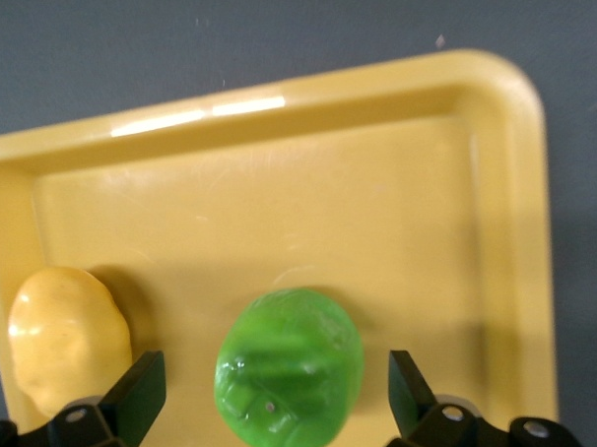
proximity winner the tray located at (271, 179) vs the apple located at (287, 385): apple
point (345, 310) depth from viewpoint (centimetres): 22.1
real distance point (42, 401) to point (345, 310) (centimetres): 17.6
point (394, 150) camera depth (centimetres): 20.5
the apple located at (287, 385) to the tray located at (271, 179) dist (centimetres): 11.3
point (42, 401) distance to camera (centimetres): 20.6
